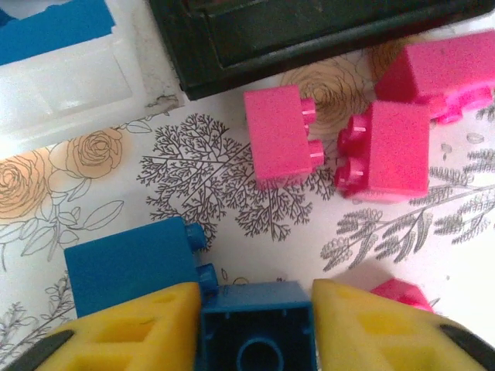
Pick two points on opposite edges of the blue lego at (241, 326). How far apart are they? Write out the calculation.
Actual span ~ 3.1 cm
Endpoints: (201, 326), (312, 326)
Span in the image = 312 - 201 = 111 px
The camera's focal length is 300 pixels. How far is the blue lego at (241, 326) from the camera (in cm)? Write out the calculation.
Distance from the camera = focal length * actual span / span in the image = 300 * 3.1 / 111 = 8.4 cm
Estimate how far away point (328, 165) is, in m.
0.131
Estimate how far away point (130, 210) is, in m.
0.133
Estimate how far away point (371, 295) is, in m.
0.078
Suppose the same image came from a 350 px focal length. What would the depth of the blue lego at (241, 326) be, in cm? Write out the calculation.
Distance from the camera = focal length * actual span / span in the image = 350 * 3.1 / 111 = 9.8 cm
